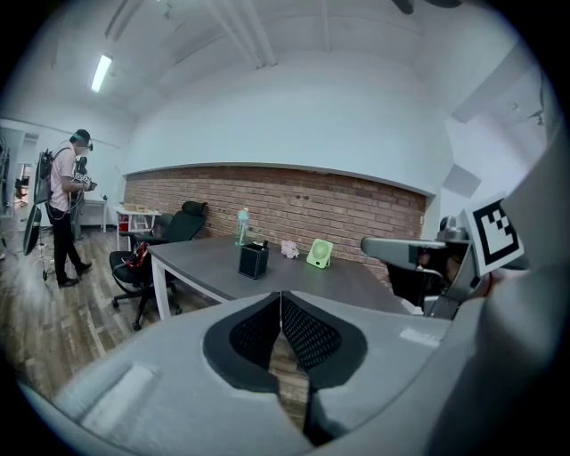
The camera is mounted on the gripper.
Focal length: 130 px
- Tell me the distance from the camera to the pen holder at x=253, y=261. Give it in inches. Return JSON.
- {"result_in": 20.3}
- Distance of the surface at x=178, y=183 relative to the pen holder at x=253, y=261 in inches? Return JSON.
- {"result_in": 73.2}
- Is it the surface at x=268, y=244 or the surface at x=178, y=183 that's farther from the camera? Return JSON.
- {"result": "surface at x=178, y=183"}
